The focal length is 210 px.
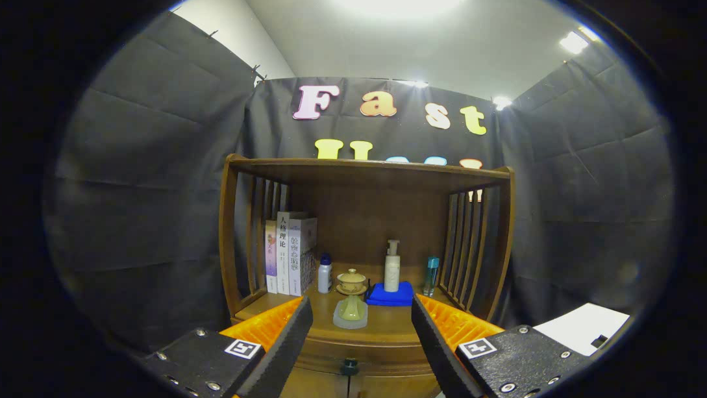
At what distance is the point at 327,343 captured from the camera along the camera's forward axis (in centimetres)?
31.0

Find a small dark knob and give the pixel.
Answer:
(349, 366)

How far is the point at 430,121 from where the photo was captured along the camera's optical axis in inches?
46.17

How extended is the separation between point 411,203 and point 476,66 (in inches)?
110.39

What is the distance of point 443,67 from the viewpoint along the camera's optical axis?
7.076ft

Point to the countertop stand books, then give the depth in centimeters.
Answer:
(295, 252), 50.9 centimeters

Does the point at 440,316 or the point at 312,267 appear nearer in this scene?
the point at 440,316

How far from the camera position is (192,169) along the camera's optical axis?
2.565 ft

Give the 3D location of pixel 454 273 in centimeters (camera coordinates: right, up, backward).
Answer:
(28.2, -23.8, -51.4)

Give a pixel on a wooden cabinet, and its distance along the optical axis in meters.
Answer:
(365,346), 0.305 meters

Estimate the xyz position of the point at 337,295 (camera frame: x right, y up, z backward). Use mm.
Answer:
(-48, -308, -539)

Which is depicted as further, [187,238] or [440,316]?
[187,238]

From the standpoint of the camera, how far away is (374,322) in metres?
0.40

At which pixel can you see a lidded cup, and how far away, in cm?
(352, 282), 52.9 cm

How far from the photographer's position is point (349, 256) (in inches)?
25.99

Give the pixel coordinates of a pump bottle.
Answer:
[392,266]

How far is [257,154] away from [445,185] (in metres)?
0.98

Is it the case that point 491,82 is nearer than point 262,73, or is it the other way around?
point 262,73

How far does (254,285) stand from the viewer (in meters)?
0.44

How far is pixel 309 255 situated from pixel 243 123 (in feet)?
3.45

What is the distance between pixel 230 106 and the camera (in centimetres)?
100.4

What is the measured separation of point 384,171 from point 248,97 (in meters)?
1.32

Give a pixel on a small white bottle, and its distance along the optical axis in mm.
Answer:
(324, 273), 539 mm
